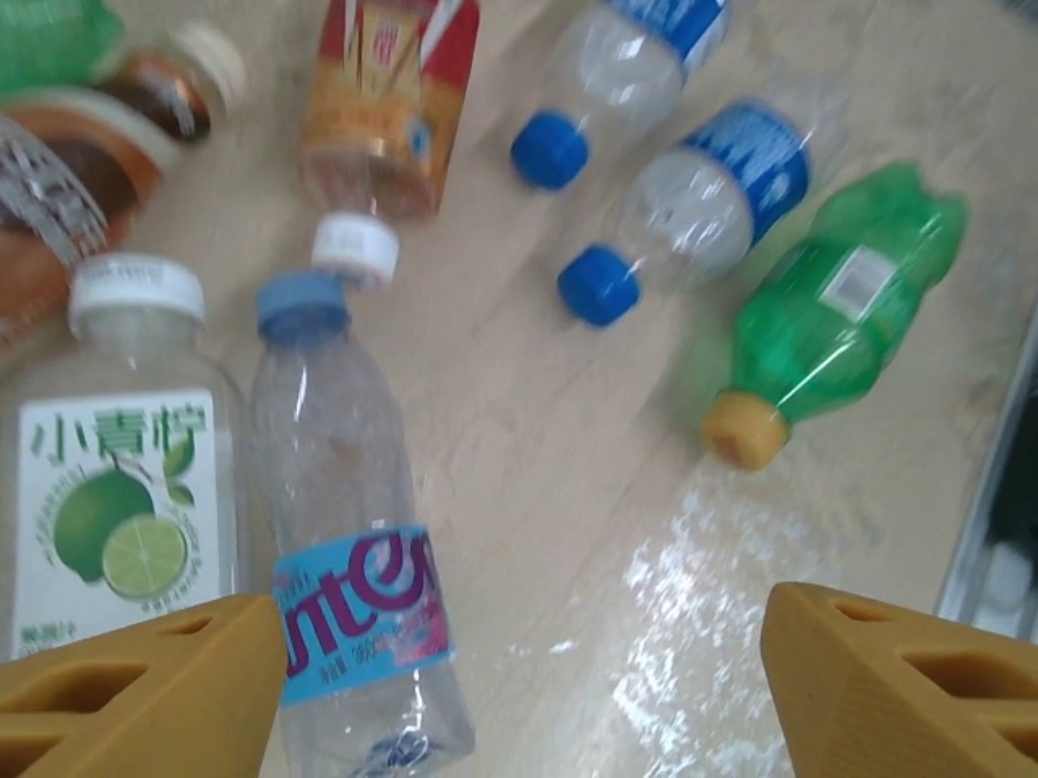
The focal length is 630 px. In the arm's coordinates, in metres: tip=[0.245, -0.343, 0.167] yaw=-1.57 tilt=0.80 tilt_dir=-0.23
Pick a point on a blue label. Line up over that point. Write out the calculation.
Blue label: at (347, 569)
Where the gripper would land: (445, 605)
Offset right in the picture ≈ -0.026 m
Offset up in the picture ≈ 0.009 m
Picture right, in the arm's axes = (cos(yaw), sin(yaw)) = (cos(-1.57), sin(-1.57)) = (0.001, -1.000)
Picture up, in the arm's axes = (-sin(yaw), cos(yaw)) = (1.000, 0.001)
Move = offset right × picture right + offset up × picture up = -0.026 × (0.001, -1.000) + 0.009 × (1.000, 0.001) = (0.009, 0.026) m
Goal = tip + move = (0.245, -0.343) + (0.009, 0.026) = (0.254, -0.317) m
Length of the move = √(0.009² + 0.026²) = 0.028 m
Already lined up (within 0.02 m)? 0.028 ≥ 0.02, so no
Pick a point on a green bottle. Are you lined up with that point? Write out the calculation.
Green bottle: at (836, 300)
Where the gripper would land: (445, 605)
Offset right in the picture ≈ 0.147 m
Offset up in the picture ≈ 0.110 m
Picture right, in the arm's axes = (cos(yaw), sin(yaw)) = (cos(-1.57), sin(-1.57)) = (0.001, -1.000)
Picture up, in the arm's axes = (-sin(yaw), cos(yaw)) = (1.000, 0.001)
Move = offset right × picture right + offset up × picture up = 0.147 × (0.001, -1.000) + 0.110 × (1.000, 0.001) = (0.110, -0.147) m
Goal = tip + move = (0.245, -0.343) + (0.110, -0.147) = (0.355, -0.490) m
Length of the move = √(0.110² + (-0.147)²) = 0.184 m
Lined up (within 0.02 m)? 0.184 ≥ 0.02, so no
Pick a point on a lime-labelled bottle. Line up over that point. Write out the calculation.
Lime-labelled bottle: at (122, 470)
Where the gripper would land: (445, 605)
Offset right in the picture ≈ -0.095 m
Offset up in the picture ≈ 0.037 m
Picture right, in the arm's axes = (cos(yaw), sin(yaw)) = (cos(-1.57), sin(-1.57)) = (0.001, -1.000)
Picture up, in the arm's axes = (-sin(yaw), cos(yaw)) = (1.000, 0.001)
Move = offset right × picture right + offset up × picture up = -0.095 × (0.001, -1.000) + 0.037 × (1.000, 0.001) = (0.037, 0.095) m
Goal = tip + move = (0.245, -0.343) + (0.037, 0.095) = (0.282, -0.248) m
Length of the move = √(0.037² + 0.095²) = 0.102 m
Already lined up (within 0.02 m)? 0.102 ≥ 0.02, so no
